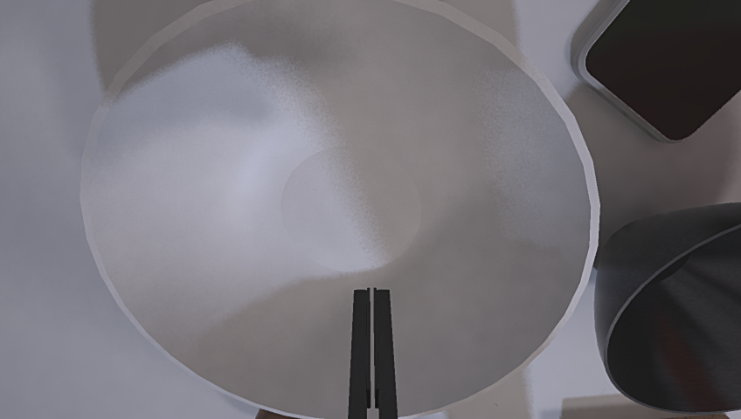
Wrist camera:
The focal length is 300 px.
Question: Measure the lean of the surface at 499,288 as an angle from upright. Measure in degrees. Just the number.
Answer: 37

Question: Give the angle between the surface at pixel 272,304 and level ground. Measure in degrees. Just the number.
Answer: 43

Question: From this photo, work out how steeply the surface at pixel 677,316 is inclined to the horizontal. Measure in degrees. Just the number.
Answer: 55

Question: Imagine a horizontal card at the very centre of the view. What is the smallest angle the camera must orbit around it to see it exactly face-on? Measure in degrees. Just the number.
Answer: 26

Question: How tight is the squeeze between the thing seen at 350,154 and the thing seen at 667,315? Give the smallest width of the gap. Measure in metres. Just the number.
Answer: 0.018

